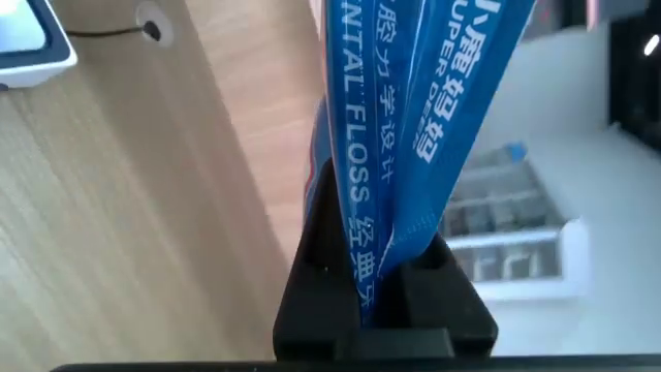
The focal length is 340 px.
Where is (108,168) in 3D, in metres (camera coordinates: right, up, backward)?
(-0.237, 0.017, -0.362)

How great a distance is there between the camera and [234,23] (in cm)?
49.8

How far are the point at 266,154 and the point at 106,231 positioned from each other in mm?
274

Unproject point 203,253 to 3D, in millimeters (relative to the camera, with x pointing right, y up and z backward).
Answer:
(-175, -98, -475)

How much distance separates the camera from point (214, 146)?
1.709 ft

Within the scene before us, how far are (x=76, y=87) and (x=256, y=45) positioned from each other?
0.25 m

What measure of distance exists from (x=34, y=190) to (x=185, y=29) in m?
0.31

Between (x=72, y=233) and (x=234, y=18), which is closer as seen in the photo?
(x=72, y=233)

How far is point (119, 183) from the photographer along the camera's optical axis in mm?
371

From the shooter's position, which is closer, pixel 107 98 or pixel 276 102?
pixel 107 98

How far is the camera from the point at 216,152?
0.52 meters

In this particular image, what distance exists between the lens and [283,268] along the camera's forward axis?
667 millimetres

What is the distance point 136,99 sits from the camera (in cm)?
40.4

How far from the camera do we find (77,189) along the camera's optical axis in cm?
33.1

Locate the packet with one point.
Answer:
(413, 134)

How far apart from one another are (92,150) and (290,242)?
14.73 inches

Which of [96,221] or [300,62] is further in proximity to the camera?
[300,62]

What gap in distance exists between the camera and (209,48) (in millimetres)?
522
